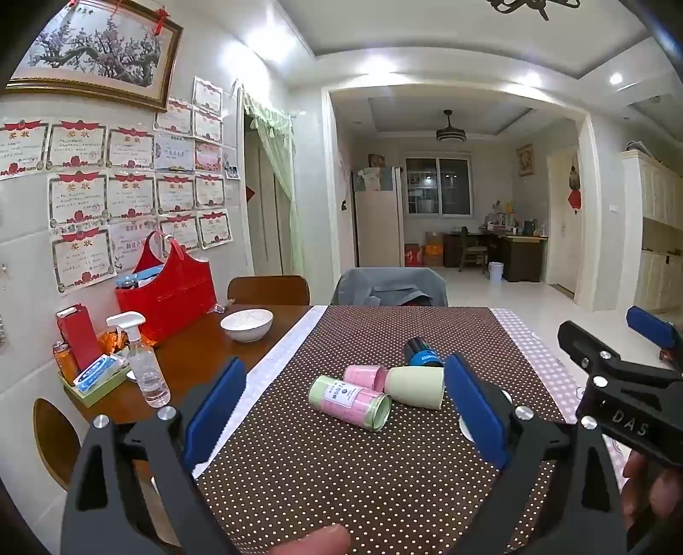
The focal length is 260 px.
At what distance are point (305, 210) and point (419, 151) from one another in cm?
336.6

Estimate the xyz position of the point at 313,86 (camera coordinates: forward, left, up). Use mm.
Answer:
(2143, 308, 2082)

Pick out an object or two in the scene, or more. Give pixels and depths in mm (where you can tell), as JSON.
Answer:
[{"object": "white bowl", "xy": [246, 325]}, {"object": "brown dotted cloth", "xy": [325, 478], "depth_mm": 301}, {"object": "pale green cup", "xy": [416, 387], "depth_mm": 428}, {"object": "red bag", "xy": [169, 286], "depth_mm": 788}, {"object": "spray bottle", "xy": [143, 363], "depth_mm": 417}, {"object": "pink cup", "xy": [365, 377], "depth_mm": 477}]

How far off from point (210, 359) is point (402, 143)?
513.5 cm

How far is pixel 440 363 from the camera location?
483 millimetres

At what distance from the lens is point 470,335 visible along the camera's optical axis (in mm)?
685

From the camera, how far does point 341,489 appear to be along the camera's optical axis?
0.921ft

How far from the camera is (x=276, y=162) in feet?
6.55

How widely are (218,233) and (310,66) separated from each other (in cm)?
184.1

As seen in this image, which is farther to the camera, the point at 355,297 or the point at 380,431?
the point at 355,297

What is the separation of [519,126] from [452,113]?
117.7 centimetres

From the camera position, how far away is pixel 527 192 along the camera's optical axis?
142.20 inches

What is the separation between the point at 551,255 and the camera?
3121 millimetres

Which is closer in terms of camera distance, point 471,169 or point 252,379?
point 252,379

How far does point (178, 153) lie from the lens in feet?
3.21

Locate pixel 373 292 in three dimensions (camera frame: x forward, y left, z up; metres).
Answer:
(1.187, -0.134, -0.028)

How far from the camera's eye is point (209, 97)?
43.32 inches

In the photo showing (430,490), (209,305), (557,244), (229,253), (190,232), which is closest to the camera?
(430,490)
